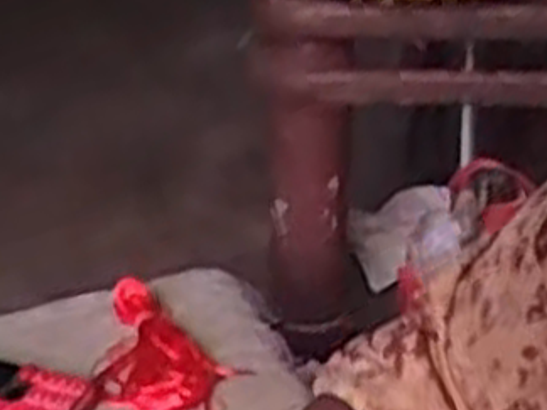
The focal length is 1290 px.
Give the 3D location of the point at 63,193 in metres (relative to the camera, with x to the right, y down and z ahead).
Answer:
(-0.275, -0.015, 1.676)

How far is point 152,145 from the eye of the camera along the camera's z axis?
5.834ft

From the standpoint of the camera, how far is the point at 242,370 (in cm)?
78.2

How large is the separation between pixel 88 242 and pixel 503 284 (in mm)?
1198

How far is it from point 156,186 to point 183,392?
920mm

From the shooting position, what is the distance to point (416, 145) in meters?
1.37

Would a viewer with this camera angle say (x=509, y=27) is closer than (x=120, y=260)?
Yes

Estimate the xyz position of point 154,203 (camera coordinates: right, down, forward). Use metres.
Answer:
(-0.149, -0.002, 1.610)

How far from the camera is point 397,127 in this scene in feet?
4.41

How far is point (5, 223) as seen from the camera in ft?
5.20

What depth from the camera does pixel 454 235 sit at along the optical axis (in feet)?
3.00

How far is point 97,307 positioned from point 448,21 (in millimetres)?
344

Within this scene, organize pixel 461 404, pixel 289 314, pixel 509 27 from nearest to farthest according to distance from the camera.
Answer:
pixel 461 404, pixel 509 27, pixel 289 314

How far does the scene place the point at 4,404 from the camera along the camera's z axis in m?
0.74

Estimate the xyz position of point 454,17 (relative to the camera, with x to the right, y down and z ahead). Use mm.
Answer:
(136, -140, 977)

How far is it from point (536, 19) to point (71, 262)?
719 millimetres

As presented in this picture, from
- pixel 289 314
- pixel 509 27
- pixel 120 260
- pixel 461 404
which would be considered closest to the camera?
pixel 461 404

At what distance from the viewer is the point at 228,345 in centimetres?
80.4

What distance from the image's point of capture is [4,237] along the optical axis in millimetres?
1544

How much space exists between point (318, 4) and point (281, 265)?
0.23 metres

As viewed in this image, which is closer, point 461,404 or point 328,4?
point 461,404

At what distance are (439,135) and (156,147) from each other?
51.5cm
